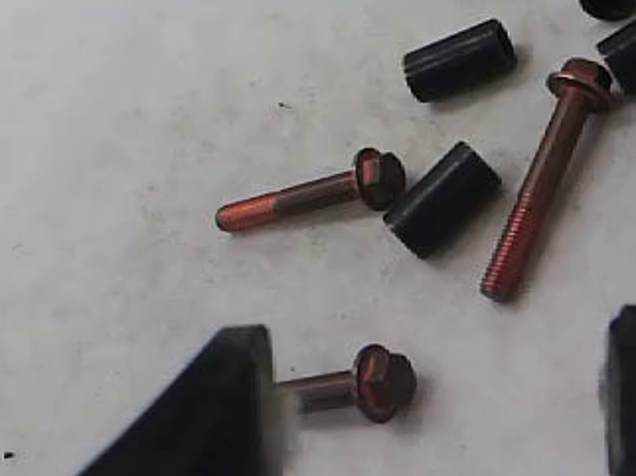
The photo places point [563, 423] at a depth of 23.5 centimetres.
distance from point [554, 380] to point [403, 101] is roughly 11.6 centimetres
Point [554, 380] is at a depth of 24.2 centimetres.
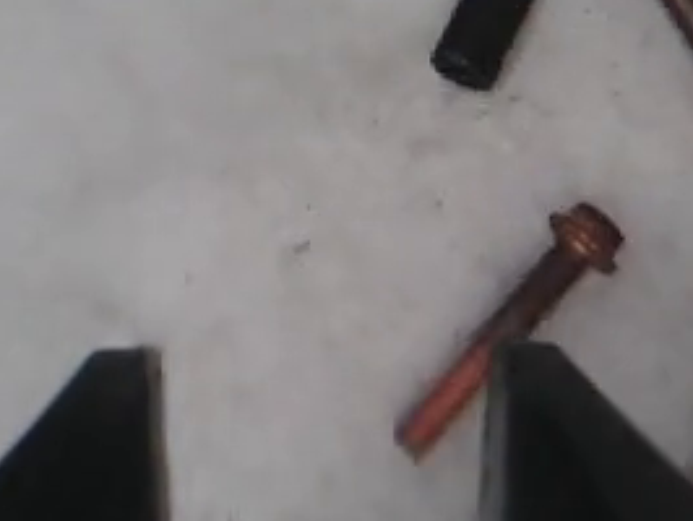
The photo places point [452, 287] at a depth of 36.4 centimetres.
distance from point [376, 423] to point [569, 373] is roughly 24.9 centimetres
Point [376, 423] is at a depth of 35.6 centimetres.
